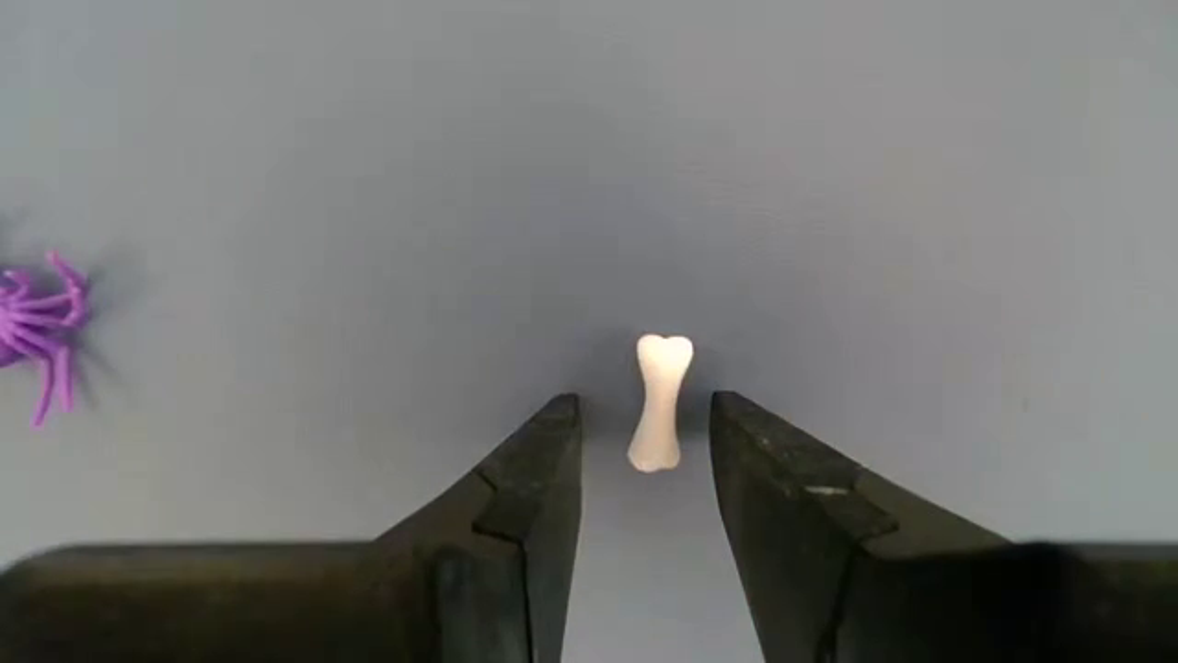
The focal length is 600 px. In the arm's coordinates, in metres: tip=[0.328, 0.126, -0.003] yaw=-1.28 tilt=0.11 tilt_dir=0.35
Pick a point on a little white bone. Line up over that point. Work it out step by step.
Little white bone: at (658, 400)
Where the gripper would land: (645, 434)
Offset right in the image ≈ 0.002 m
Offset up in the image ≈ 0.007 m
Image right, in the arm's axes = (cos(yaw), sin(yaw)) = (cos(-1.28), sin(-1.28)) = (0.287, -0.958)
Image up, in the arm's axes = (-sin(yaw), cos(yaw)) = (0.958, 0.287)
Move = offset right × image right + offset up × image up = 0.002 × (0.287, -0.958) + 0.007 × (0.958, 0.287) = (0.007, 0.000) m
Goal = tip + move = (0.328, 0.126) + (0.007, 0.000) = (0.335, 0.126) m
Distance to move = √(0.007² + 0.000²) = 0.007 m
Lined up already (within 0.02 m)? 0.007 < 0.02, so yes
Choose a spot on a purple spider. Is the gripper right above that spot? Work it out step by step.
Purple spider: at (37, 332)
Where the gripper would land: (645, 434)
Offset right in the image ≈ -0.103 m
Offset up in the image ≈ 0.020 m
Image right, in the arm's axes = (cos(yaw), sin(yaw)) = (cos(-1.28), sin(-1.28)) = (0.287, -0.958)
Image up, in the arm's axes = (-sin(yaw), cos(yaw)) = (0.958, 0.287)
Move = offset right × image right + offset up × image up = -0.103 × (0.287, -0.958) + 0.020 × (0.958, 0.287) = (-0.010, 0.104) m
Goal = tip + move = (0.328, 0.126) + (-0.010, 0.104) = (0.318, 0.230) m
Distance to move = √((-0.010)² + 0.104²) = 0.104 m
Lined up (within 0.02 m)? 0.104 ≥ 0.02, so no
